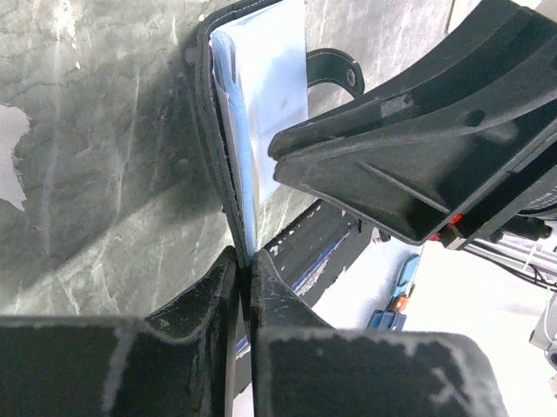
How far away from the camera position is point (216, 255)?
0.218 m

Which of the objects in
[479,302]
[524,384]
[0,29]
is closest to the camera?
[0,29]

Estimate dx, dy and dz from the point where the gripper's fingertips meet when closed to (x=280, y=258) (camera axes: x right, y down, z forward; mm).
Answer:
(14, 20, 137)

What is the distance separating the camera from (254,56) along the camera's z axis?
0.178 m

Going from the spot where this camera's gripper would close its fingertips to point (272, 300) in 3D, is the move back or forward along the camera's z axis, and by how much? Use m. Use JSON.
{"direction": "back", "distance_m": 0.056}

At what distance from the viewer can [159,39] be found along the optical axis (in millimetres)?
143

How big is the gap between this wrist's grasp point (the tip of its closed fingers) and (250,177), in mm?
40

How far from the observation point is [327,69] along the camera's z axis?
0.774 ft

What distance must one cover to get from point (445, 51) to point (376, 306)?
20.68 inches

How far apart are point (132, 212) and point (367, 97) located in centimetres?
11.8

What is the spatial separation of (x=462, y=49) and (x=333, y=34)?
99 millimetres

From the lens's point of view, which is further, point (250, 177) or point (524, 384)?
point (524, 384)

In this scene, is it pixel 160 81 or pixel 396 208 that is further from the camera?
pixel 396 208

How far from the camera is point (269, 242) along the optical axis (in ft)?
0.870

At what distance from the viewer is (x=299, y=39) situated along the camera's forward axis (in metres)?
0.205

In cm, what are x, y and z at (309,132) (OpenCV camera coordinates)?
(1.4, -3.5, 17.3)

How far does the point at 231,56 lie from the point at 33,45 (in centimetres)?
7.4

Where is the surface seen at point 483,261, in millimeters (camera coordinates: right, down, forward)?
(516, 135, 962)

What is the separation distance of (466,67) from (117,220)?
0.164 metres

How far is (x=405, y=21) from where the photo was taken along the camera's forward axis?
1.113ft

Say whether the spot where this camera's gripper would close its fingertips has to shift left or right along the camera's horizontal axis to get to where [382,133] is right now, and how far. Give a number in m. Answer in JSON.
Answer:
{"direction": "right", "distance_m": 0.055}

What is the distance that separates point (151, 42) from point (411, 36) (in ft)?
0.986

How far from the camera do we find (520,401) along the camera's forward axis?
28.18 inches

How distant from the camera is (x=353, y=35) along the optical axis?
269 millimetres

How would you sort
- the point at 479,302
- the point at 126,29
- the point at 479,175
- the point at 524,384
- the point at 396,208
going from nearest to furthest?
the point at 126,29, the point at 479,175, the point at 396,208, the point at 524,384, the point at 479,302

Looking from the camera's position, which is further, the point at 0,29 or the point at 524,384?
the point at 524,384

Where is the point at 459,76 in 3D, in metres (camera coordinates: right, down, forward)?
(0.080, -0.058, 0.168)
